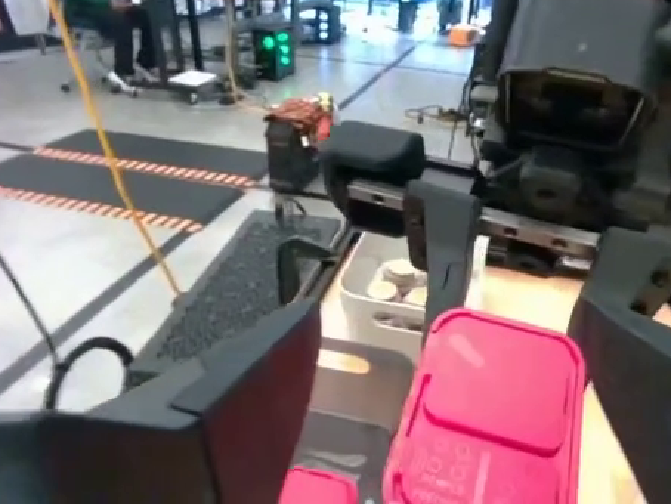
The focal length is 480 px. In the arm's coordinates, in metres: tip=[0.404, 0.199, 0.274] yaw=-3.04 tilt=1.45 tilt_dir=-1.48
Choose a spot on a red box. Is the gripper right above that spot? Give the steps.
Red box: pixel (486, 442)
Going straight down, the gripper lands at: (436, 429)
Offset right in the picture ≈ 0.014 m
Offset up in the picture ≈ -0.002 m
Picture right, in the arm's axes = (cos(yaw), sin(yaw)) = (cos(-3.04), sin(-3.04)) = (-0.995, -0.101)
Picture up, in the arm's axes = (-sin(yaw), cos(yaw)) = (0.101, -0.995)
Move = offset right × picture right + offset up × picture up = 0.014 × (-0.995, -0.101) + (-0.002) × (0.101, -0.995) = (-0.014, 0.001) m
Target = tip + move = (0.404, 0.199) + (-0.014, 0.001) = (0.390, 0.200) m
Distance to move = √((-0.014)² + 0.001²) = 0.014 m
Lined up (within 0.02 m)? 0.014 < 0.02, so yes
